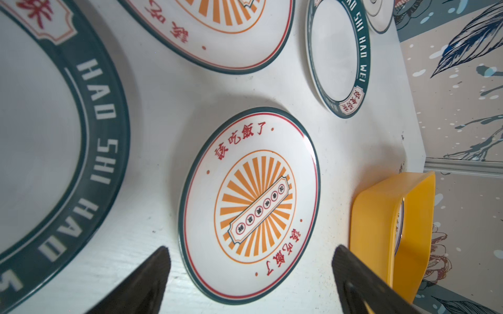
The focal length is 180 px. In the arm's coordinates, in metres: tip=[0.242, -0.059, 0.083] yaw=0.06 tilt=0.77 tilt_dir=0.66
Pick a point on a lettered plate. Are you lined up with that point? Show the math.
Lettered plate: at (250, 196)
Where the gripper would land if it went straight down: (199, 213)
Offset right in the picture ≈ 0.055 m
Offset up in the picture ≈ 0.003 m
Picture right, in the arm's axes = (cos(yaw), sin(yaw)) = (cos(0.06), sin(0.06)) = (0.998, 0.060)
Picture up, in the arm's axes = (-sin(yaw), cos(yaw)) = (-0.060, 0.998)
Move = offset right * picture right + offset up * picture up = 0.055 * (0.998, 0.060) + 0.003 * (-0.060, 0.998) = (0.055, 0.006) m
New position = tip + move = (0.242, -0.059) + (0.055, 0.006) = (0.297, -0.053) m
Length of the move = sqrt(0.055^2 + 0.006^2) = 0.055 m
Lined up (within 0.02 m)? 0.055 >= 0.02, so no
